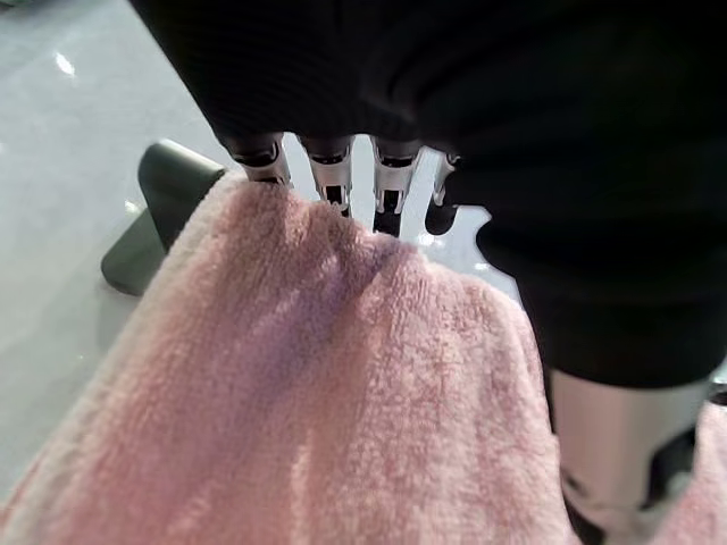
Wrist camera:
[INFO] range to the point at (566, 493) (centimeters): 9.4
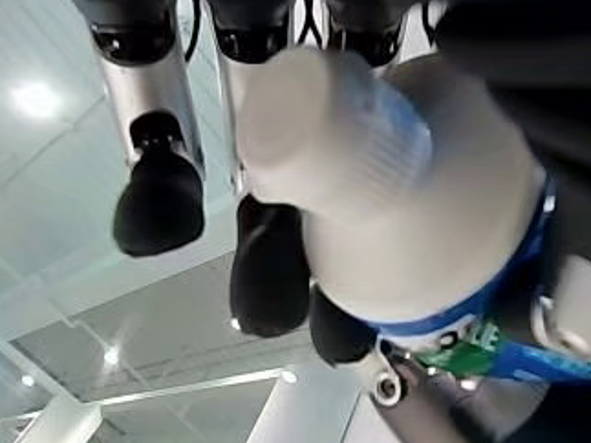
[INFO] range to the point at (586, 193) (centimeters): 6.5
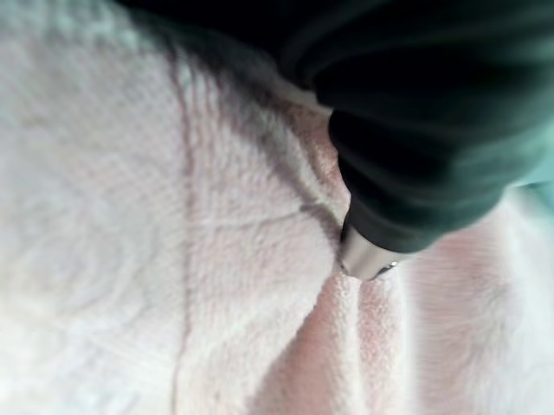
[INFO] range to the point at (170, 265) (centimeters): 9.6
